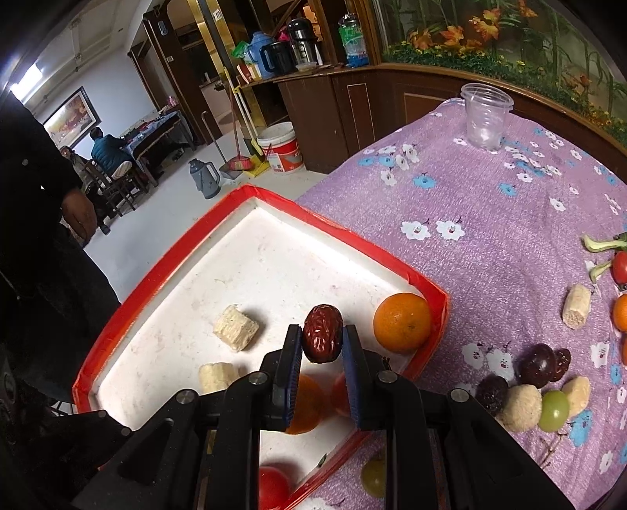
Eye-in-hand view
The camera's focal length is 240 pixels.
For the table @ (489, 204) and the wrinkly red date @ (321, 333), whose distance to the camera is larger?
The table, I'd say.

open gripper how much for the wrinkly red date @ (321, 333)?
Around 1.9 centimeters across.

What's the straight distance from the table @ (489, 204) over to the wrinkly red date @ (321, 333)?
I get 21.3 centimeters.

